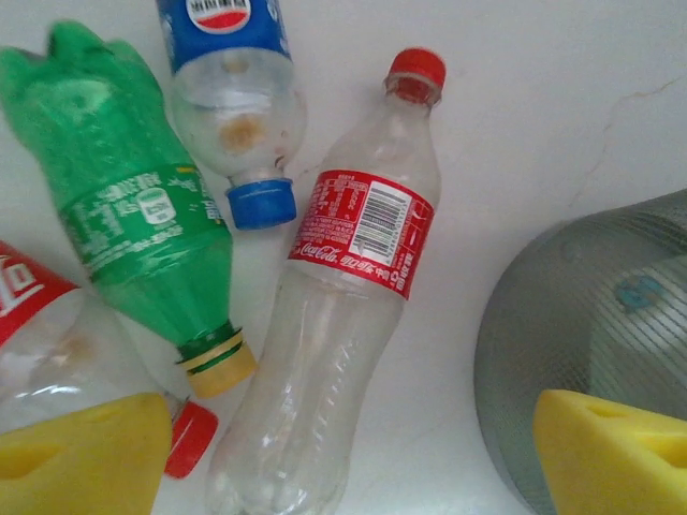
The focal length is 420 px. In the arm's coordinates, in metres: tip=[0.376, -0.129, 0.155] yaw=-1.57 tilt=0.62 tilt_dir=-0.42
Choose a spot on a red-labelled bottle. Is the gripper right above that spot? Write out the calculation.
Red-labelled bottle: pixel (354, 291)
Where the gripper would land: (288, 359)
Error right in the image ≈ 0.026 m
Error up in the image ≈ 0.030 m
Image right, in the arm's axes = (cos(yaw), sin(yaw)) = (cos(-1.57), sin(-1.57)) = (0.001, -1.000)
Image up, in the arm's axes = (-sin(yaw), cos(yaw)) = (1.000, 0.001)
Move = error right × image right + error up × image up = 0.026 × (0.001, -1.000) + 0.030 × (1.000, 0.001) = (0.030, -0.026) m
New position = tip + move = (0.376, -0.129) + (0.030, -0.026) = (0.406, -0.155) m
Distance to move = √(0.030² + (-0.026)²) = 0.040 m
Lined up (within 0.02 m)? 0.040 ≥ 0.02, so no
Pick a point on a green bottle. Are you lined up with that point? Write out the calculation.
Green bottle: pixel (141, 215)
Where the gripper would land: (288, 359)
Error right in the image ≈ -0.059 m
Error up in the image ≈ 0.060 m
Image right, in the arm's axes = (cos(yaw), sin(yaw)) = (cos(-1.57), sin(-1.57)) = (0.001, -1.000)
Image up, in the arm's axes = (-sin(yaw), cos(yaw)) = (1.000, 0.001)
Move = error right × image right + error up × image up = -0.059 × (0.001, -1.000) + 0.060 × (1.000, 0.001) = (0.060, 0.059) m
New position = tip + move = (0.376, -0.129) + (0.060, 0.059) = (0.436, -0.070) m
Distance to move = √(0.060² + 0.059²) = 0.084 m
Lined up (within 0.02 m)? 0.084 ≥ 0.02, so no
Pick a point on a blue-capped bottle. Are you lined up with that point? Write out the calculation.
Blue-capped bottle: pixel (231, 97)
Where the gripper would land: (288, 359)
Error right in the image ≈ -0.026 m
Error up in the image ≈ 0.117 m
Image right, in the arm's axes = (cos(yaw), sin(yaw)) = (cos(-1.57), sin(-1.57)) = (0.001, -1.000)
Image up, in the arm's axes = (-sin(yaw), cos(yaw)) = (1.000, 0.001)
Move = error right × image right + error up × image up = -0.026 × (0.001, -1.000) + 0.117 × (1.000, 0.001) = (0.117, 0.026) m
New position = tip + move = (0.376, -0.129) + (0.117, 0.026) = (0.493, -0.103) m
Distance to move = √(0.117² + 0.026²) = 0.120 m
Lined up (within 0.02 m)? 0.120 ≥ 0.02, so no
